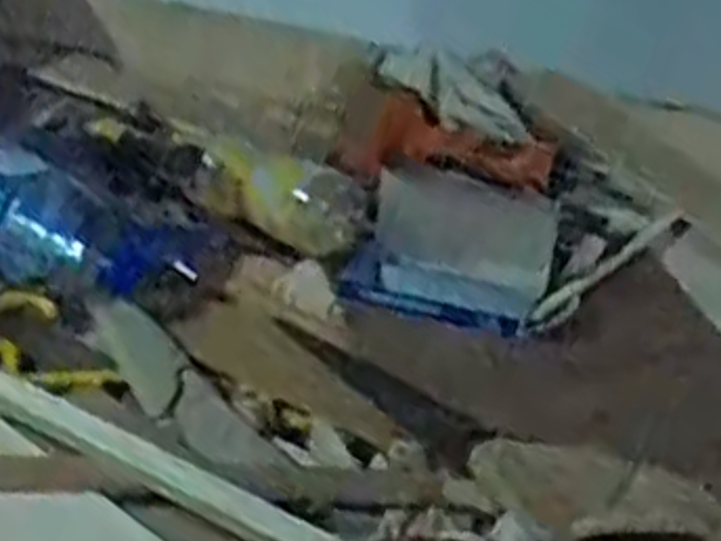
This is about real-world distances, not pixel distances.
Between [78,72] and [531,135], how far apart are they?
0.488m

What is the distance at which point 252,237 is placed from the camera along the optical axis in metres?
1.007

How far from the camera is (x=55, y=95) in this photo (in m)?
1.296

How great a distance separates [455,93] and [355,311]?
0.294 meters

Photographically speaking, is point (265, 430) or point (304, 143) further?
point (304, 143)

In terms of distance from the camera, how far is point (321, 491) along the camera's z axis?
28.97 inches

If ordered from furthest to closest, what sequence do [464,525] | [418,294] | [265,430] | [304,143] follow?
[304,143]
[418,294]
[265,430]
[464,525]

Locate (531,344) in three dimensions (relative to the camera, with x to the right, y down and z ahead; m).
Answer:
(0.116, 0.051, 0.888)

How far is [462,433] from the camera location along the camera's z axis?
0.780 metres

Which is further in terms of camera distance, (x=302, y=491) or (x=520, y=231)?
(x=520, y=231)

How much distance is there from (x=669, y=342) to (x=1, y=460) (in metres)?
0.457

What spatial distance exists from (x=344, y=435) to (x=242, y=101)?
583 mm

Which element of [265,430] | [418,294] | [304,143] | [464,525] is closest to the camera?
[464,525]

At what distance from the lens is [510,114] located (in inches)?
43.89

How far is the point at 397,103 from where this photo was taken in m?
1.159

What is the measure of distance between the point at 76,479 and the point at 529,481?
0.248m

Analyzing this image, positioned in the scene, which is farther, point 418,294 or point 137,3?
point 137,3

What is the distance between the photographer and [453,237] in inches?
39.80

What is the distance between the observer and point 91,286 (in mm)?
935

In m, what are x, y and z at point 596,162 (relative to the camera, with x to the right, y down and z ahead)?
(0.197, -0.090, 1.093)

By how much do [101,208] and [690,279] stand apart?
0.445 meters

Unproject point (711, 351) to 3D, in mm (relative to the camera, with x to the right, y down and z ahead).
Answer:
(244, 56, 905)

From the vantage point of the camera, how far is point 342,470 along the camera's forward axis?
742 mm
